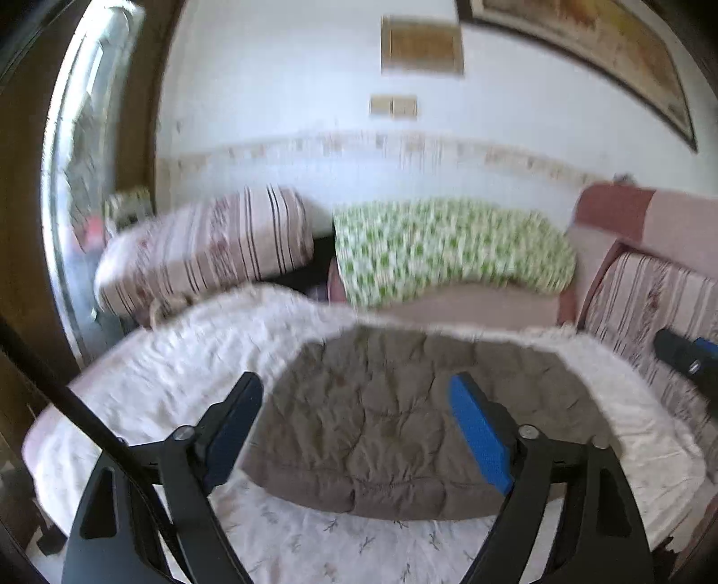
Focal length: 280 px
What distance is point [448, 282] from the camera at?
71 cm
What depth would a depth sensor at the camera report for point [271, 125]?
90 cm
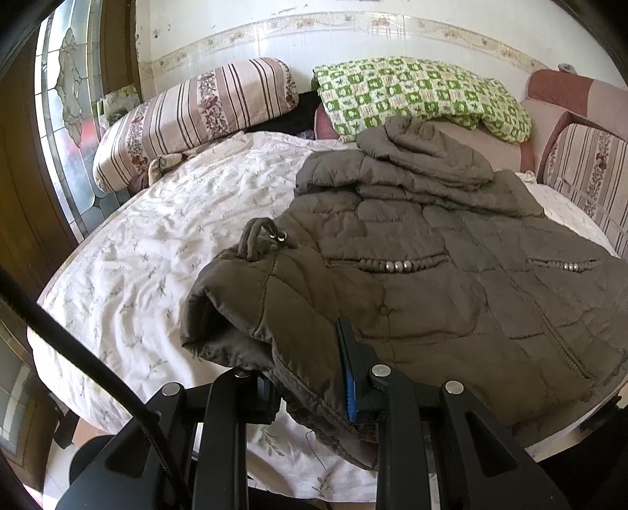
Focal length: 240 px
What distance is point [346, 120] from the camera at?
59 cm
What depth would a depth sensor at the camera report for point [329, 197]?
35 cm
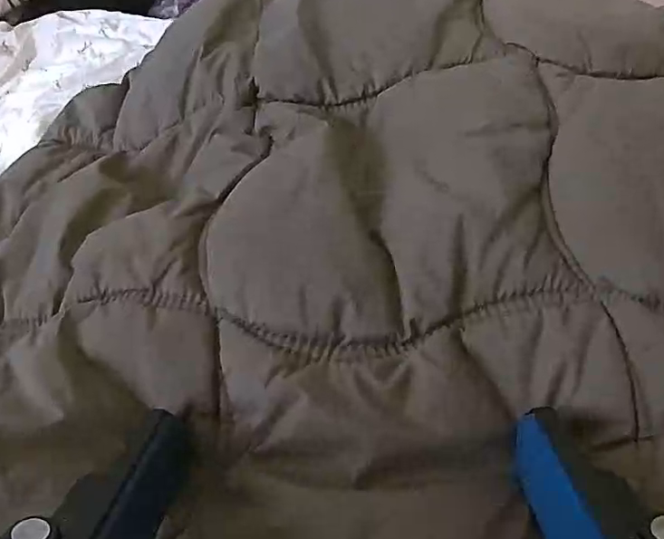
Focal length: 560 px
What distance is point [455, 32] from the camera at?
19 cm
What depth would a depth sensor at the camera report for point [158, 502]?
9 cm
